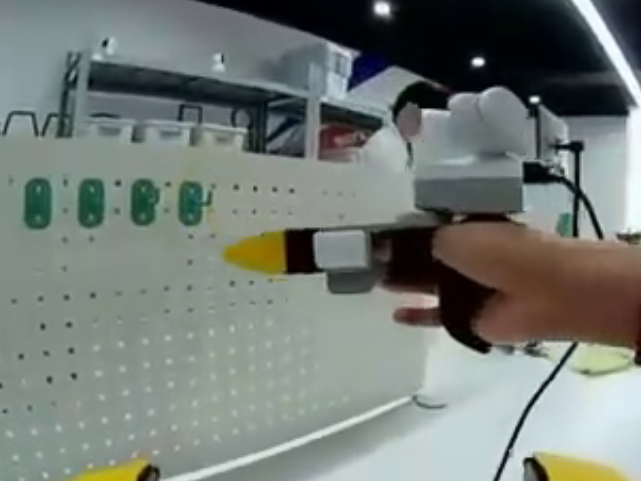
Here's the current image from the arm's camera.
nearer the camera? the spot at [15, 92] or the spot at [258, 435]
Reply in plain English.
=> Looking at the spot at [15, 92] and the spot at [258, 435], the camera sits closer to the spot at [258, 435].
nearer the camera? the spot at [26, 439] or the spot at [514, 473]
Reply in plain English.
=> Comparing how far the spot at [26, 439] and the spot at [514, 473] are from the camera, the nearer is the spot at [26, 439].
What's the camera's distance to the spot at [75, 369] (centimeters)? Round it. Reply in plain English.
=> In camera coordinates, the spot at [75, 369] has a depth of 37 centimeters.
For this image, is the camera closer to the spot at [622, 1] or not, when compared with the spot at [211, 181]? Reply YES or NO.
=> NO
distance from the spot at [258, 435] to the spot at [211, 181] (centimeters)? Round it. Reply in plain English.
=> The spot at [258, 435] and the spot at [211, 181] are 31 centimeters apart.
